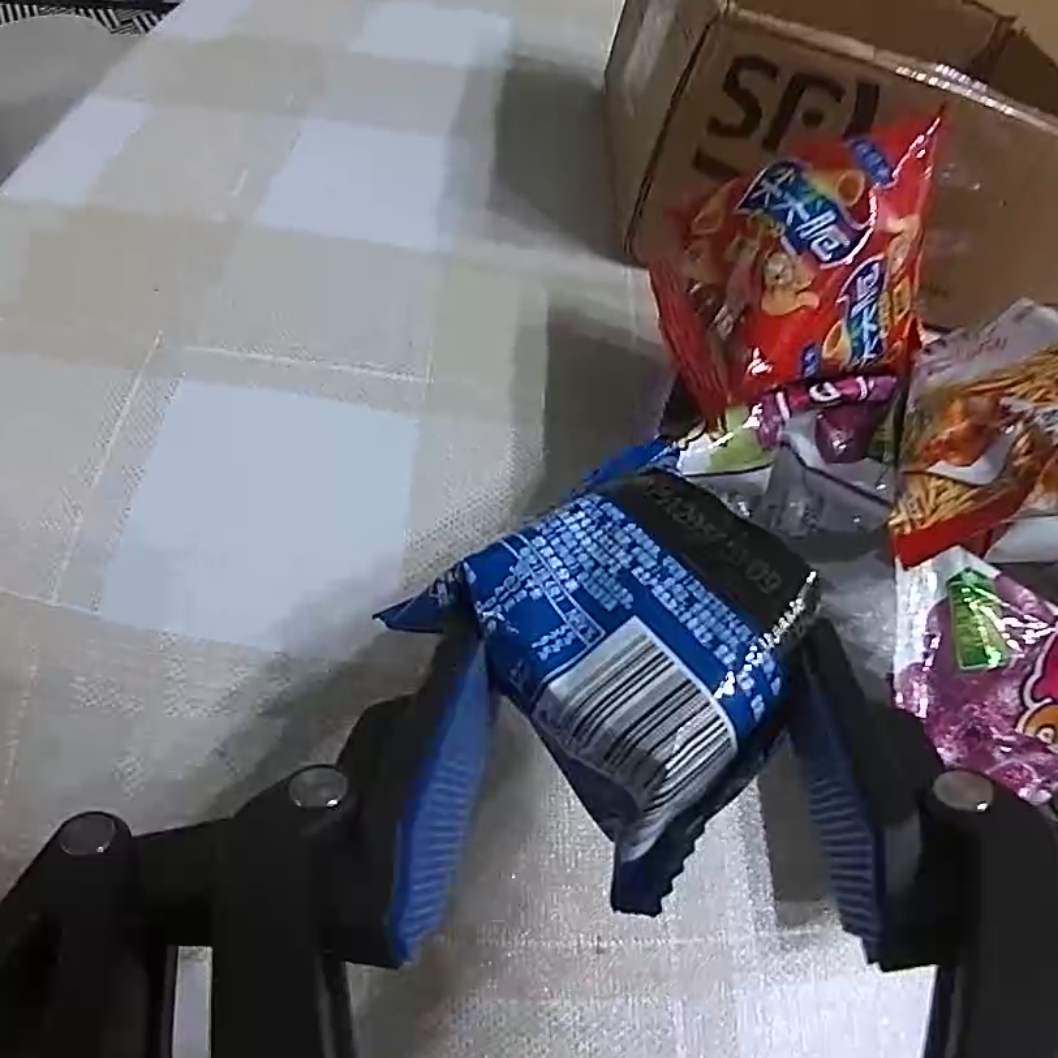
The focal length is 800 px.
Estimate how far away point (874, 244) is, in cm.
20.6
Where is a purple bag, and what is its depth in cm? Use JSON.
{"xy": [1029, 693], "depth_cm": 17.7}
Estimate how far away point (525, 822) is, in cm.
17.0
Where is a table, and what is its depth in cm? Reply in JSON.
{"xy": [170, 342], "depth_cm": 23.4}
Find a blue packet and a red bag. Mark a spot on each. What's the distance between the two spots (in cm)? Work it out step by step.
Blue packet: pixel (639, 641), depth ≈ 11.0 cm
Red bag: pixel (808, 263), depth ≈ 20.3 cm
Difference in the image plane ≈ 8.6 cm
Depth difference = 20.3 − 11.0 = 9.3 cm
Straight-line distance = √(difference in the image plane² + depth difference²) = √(8.6² + 9.3²) = 12.7 cm
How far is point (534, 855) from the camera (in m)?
0.165
